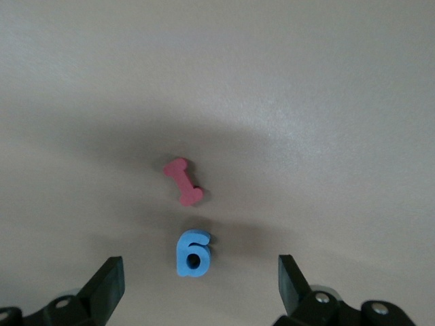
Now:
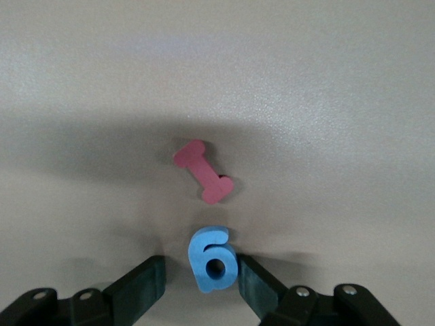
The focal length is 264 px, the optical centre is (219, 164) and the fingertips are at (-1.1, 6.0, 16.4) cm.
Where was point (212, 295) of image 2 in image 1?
[185, 279]
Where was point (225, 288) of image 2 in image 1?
[196, 277]
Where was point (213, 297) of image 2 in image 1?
[186, 280]
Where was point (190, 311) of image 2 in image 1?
[165, 286]
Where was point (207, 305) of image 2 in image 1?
[180, 285]
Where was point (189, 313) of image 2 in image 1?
[164, 287]
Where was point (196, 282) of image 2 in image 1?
[176, 267]
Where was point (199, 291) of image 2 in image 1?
[176, 274]
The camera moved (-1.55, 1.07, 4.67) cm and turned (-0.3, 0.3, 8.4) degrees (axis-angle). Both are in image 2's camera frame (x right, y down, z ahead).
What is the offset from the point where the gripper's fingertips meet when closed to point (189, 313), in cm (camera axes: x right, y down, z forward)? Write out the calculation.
Same point in image 1: (164, 287)
Lens distortion: small
Without the rotation = (164, 287) rotated by (0.3, -0.3, -8.4) degrees = (181, 292)
Disparity in y = 292 − 313 = -21 px
Pixels from centre = 292 − 164 = 128 px
Depth = (focal length × move down − pixels from centre × move ahead) / disparity = (264 × 1.07 − 128 × 4.67) / (-21) = (282.48 − 597.76) / (-21) = -315.28 / (-21) = 15.0 cm
Right of the camera = (x − centre x) × depth / focal length = (189 − 219) × 15.0 / 264 = -1.7 cm
Down from the camera = (y − centre y) × depth / focal length = (313 − 164) × 15.0 / 264 = 8.5 cm
From the fingertips = (right, down, depth) − fingertips = (-1.7, 8.5, 15.0) − (-1.1, 6.0, 16.4) = (-0.6, 2.5, -1.4) cm
Between the fingers? no
